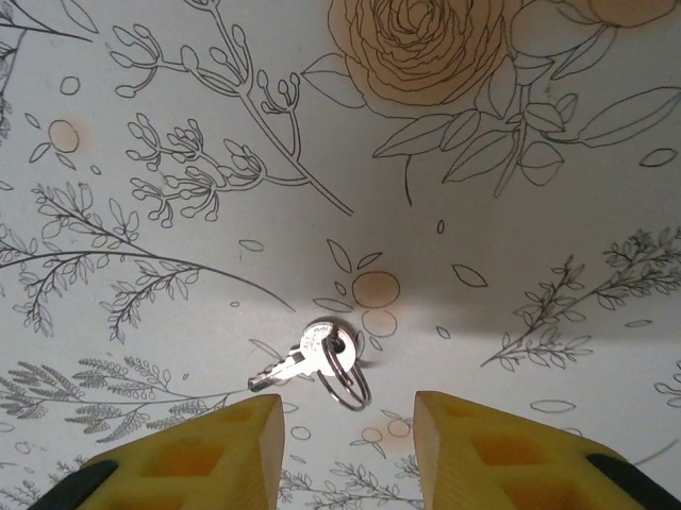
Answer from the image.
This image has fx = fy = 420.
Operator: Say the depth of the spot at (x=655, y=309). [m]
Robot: ~0.099 m
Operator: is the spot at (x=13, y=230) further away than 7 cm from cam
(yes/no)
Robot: yes
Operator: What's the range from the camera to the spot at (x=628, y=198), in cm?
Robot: ~9.2 cm
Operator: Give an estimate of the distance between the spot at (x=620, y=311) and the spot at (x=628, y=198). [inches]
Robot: ~1.1 in
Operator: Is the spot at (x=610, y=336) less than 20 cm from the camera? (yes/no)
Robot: yes
